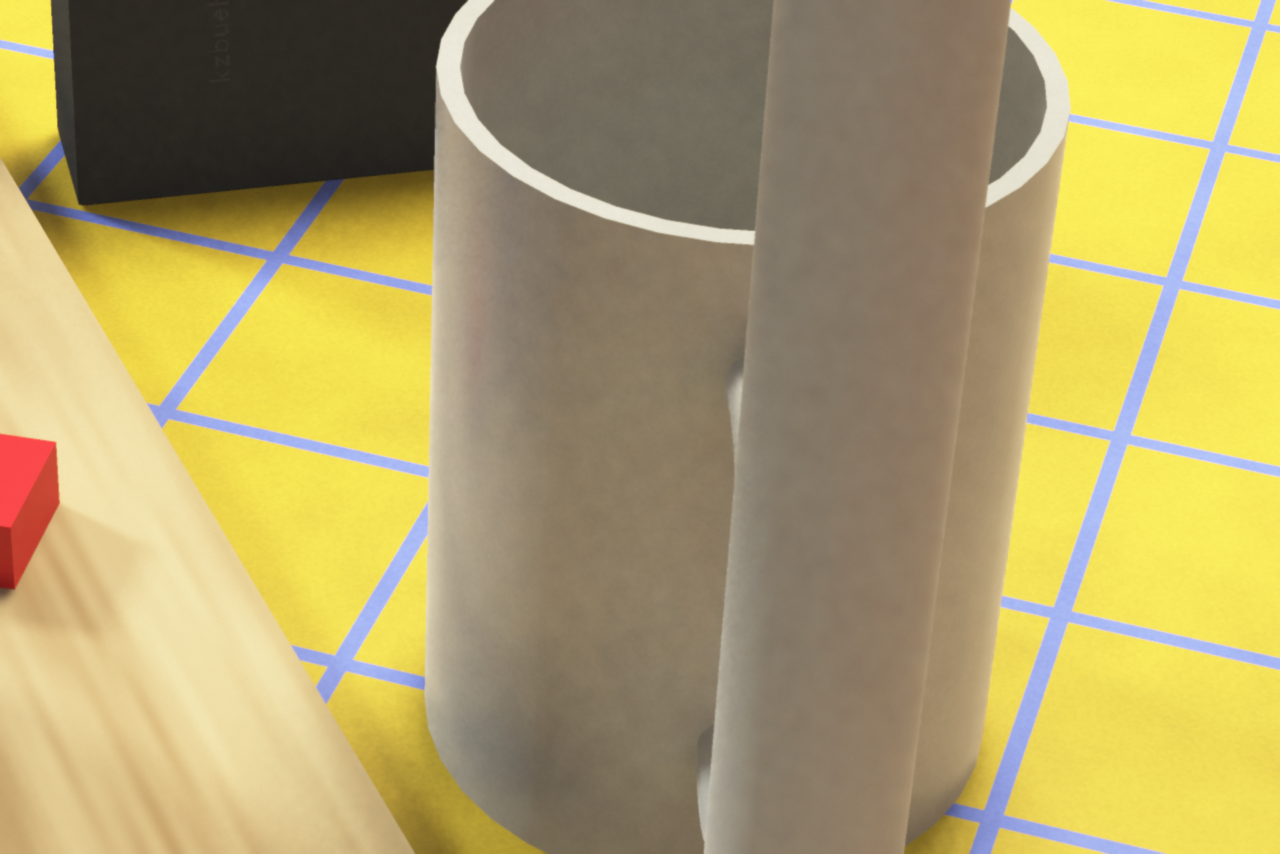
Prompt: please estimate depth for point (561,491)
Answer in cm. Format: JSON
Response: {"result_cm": 45.3}

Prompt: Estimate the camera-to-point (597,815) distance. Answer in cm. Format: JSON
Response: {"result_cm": 48.1}

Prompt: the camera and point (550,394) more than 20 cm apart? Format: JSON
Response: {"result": true}

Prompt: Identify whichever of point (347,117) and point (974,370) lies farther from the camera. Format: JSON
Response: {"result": "point (347,117)"}

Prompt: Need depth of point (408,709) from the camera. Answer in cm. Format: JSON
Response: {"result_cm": 51.3}

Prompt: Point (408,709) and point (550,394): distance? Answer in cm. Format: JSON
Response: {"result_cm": 8.4}

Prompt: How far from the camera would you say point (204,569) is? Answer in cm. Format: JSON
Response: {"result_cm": 51.4}

